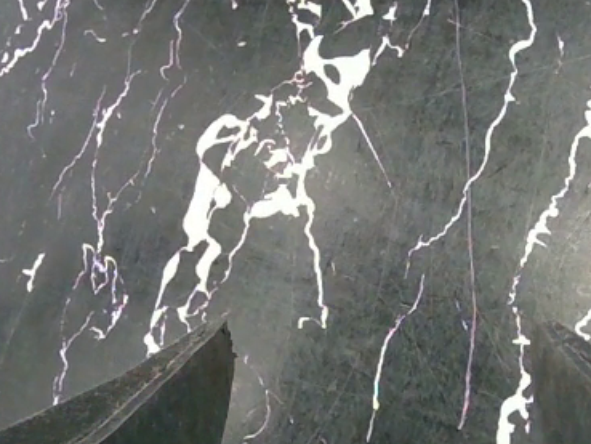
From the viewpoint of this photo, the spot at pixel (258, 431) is 23.0 cm away.
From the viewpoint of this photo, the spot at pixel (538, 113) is 20.8 cm away.
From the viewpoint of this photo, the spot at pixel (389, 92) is 23.5 cm away.
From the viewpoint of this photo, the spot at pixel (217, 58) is 27.6 cm away.
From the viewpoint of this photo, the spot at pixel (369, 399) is 21.4 cm away.
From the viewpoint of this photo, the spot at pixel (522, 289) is 19.8 cm away.
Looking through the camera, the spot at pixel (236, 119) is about 26.4 cm away.
